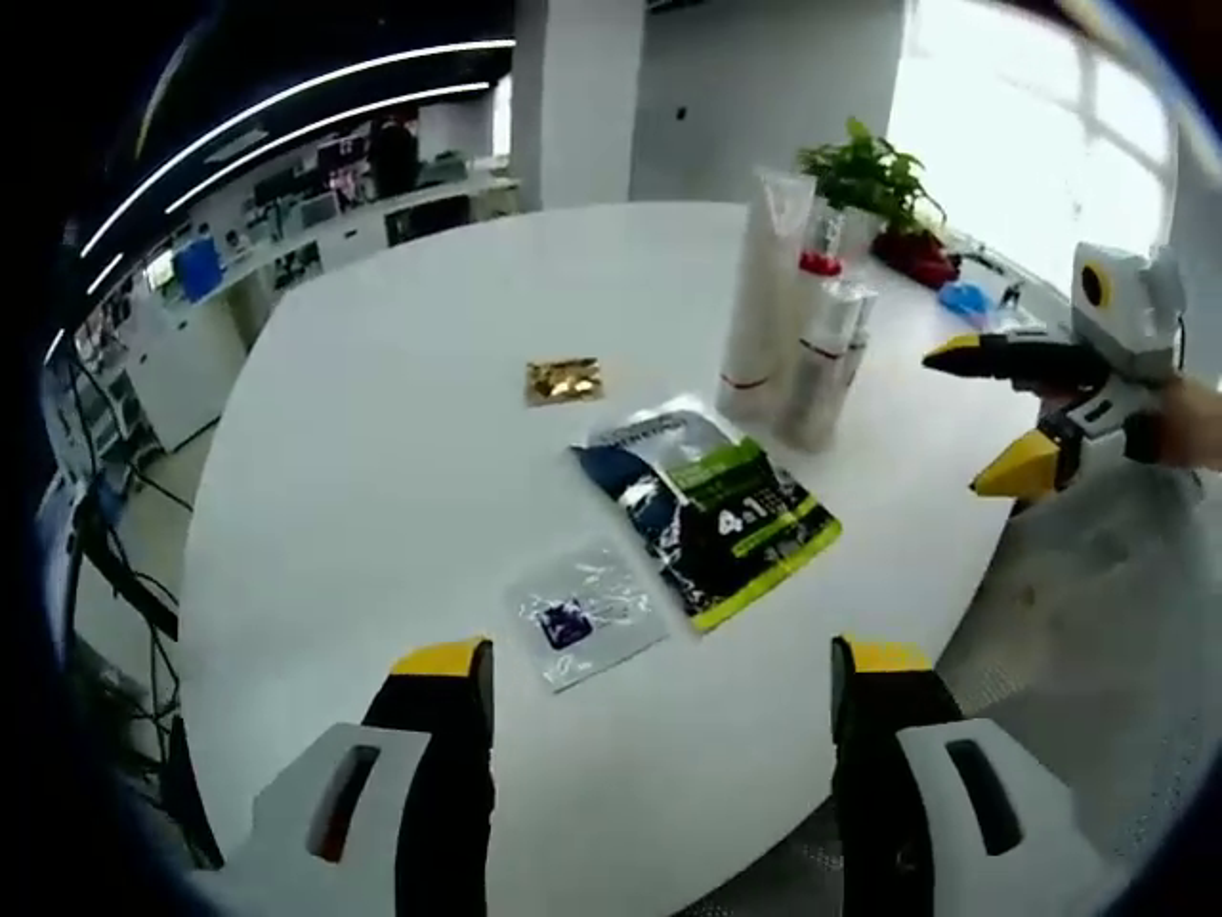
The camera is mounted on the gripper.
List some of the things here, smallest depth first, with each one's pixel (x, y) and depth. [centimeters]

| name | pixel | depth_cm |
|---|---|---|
| white tube | [781, 205] | 19.2 |
| clear plastic packet | [583, 614] | 19.3 |
| clear plastic packet | [722, 524] | 23.2 |
| clear bottle | [812, 396] | 25.5 |
| gold foil packet | [560, 381] | 32.8 |
| blue plastic object | [969, 300] | 59.5 |
| green potted plant | [877, 186] | 64.2 |

